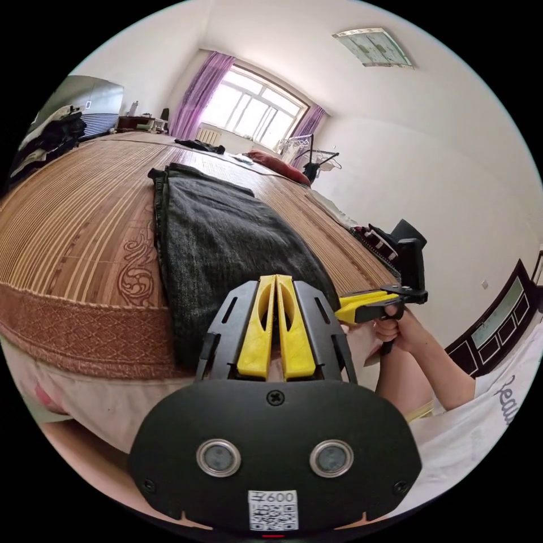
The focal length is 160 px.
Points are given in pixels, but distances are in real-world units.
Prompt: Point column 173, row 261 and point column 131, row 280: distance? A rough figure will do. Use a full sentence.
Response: Point column 131, row 280 lies at a distance from point column 173, row 261 of about 3 in.

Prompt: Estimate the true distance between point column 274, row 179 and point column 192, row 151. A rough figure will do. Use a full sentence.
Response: The 3D distance between point column 274, row 179 and point column 192, row 151 comes to 29 in.

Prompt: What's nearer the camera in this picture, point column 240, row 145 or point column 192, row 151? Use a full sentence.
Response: Of point column 192, row 151 and point column 240, row 145, the one nearer the lens is point column 192, row 151.

